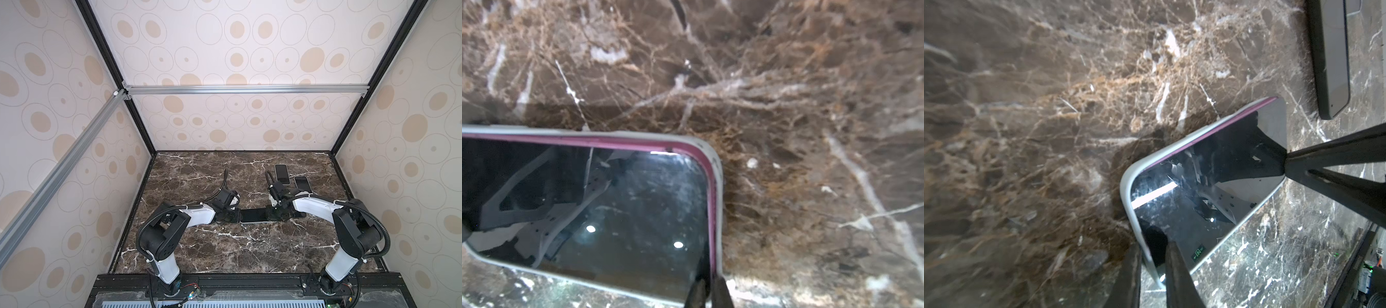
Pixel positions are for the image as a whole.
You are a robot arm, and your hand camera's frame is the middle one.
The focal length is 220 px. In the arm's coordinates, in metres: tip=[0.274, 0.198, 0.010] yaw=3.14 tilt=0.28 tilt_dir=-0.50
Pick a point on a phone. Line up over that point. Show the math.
Phone: pixel (615, 215)
Where the gripper would land: (712, 270)
Error right in the image ≈ -0.041 m
Error up in the image ≈ 0.028 m
Image right, in the arm's axes = (cos(yaw), sin(yaw)) = (cos(3.14), sin(3.14)) = (-1.000, 0.002)
Image up, in the arm's axes = (-sin(yaw), cos(yaw)) = (-0.002, -1.000)
Move = error right × image right + error up × image up = -0.041 × (-1.000, 0.002) + 0.028 × (-0.002, -1.000) = (0.041, -0.028) m
Goal = tip + move = (0.274, 0.198) + (0.041, -0.028) = (0.315, 0.170) m
Distance to move = √(0.041² + (-0.028)²) = 0.050 m
Lined up before moving (within 0.02 m)? 0.050 ≥ 0.02, so no
